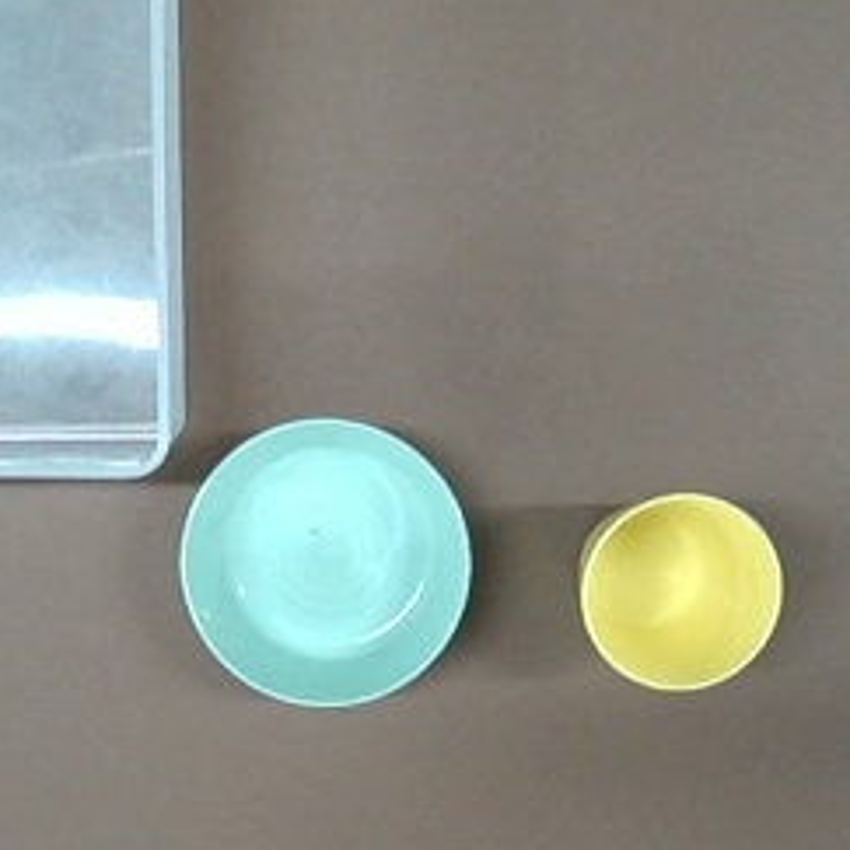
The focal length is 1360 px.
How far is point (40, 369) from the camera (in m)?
0.59
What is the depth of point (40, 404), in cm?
59.2
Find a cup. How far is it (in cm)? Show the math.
Location: (680, 575)
Endpoints: (582, 592), (781, 592)
Apparent size = 781 - 582 = 199 px
Real size ≈ 8.1 cm
Distance = focal length · real size / apparent size = 1360 · 8.1 / 199 = 55.4 cm
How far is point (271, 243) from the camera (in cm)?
58.4
